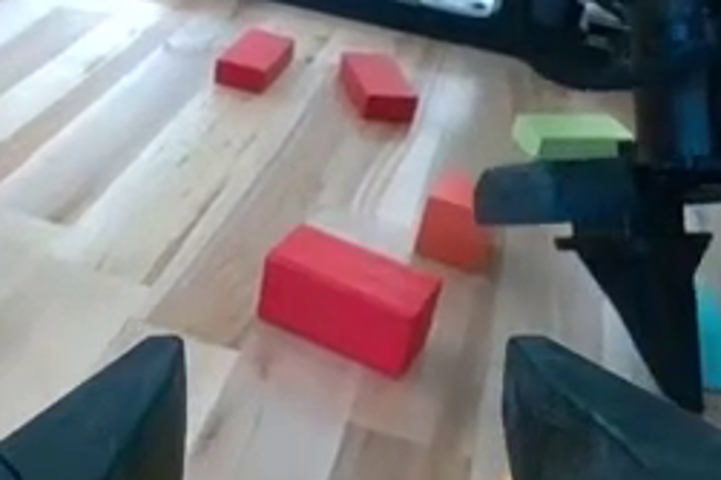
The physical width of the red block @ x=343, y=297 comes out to four centimetres.
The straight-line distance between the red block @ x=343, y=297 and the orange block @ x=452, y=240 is nine centimetres.
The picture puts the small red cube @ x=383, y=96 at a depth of fifty-two centimetres.
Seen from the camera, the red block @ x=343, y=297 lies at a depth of thirty-three centimetres.
